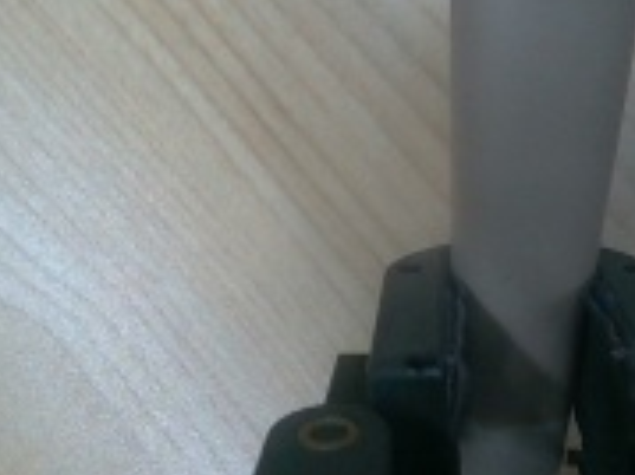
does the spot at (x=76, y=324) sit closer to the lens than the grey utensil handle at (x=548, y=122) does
No.

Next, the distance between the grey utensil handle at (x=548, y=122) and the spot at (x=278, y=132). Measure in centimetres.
Roughly 7.2 cm in a straight line.

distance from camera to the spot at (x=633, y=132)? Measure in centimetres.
That's 13.0 cm.

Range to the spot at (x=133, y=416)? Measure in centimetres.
13.2 cm.

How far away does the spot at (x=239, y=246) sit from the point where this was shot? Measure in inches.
Approximately 5.3 in.

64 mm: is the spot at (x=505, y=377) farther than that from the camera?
Yes.

